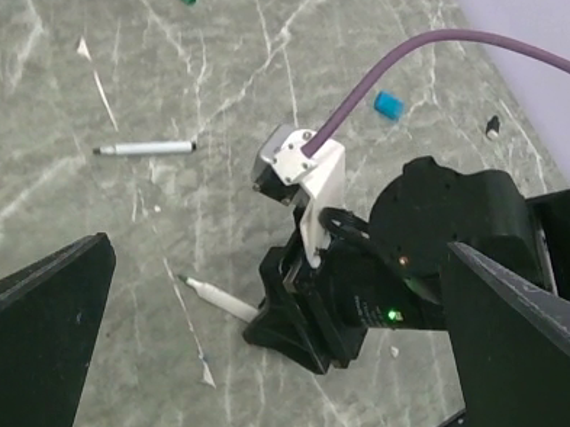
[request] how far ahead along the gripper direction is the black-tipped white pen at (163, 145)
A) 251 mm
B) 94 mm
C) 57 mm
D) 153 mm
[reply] A)
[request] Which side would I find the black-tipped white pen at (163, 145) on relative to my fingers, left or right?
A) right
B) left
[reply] B)
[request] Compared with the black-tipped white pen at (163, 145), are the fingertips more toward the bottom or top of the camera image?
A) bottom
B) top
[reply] A)
